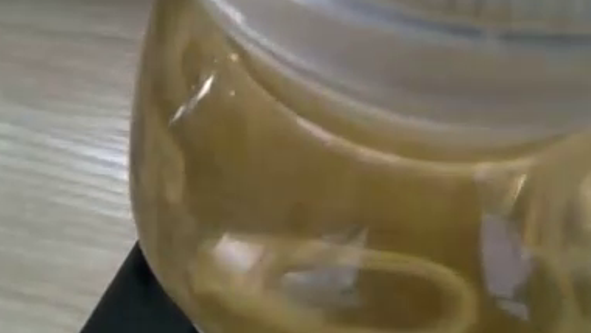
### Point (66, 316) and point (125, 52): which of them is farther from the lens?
point (125, 52)

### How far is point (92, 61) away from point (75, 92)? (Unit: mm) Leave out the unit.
17

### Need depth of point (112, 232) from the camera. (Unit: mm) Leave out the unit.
207

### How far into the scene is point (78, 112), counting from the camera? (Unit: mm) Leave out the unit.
230

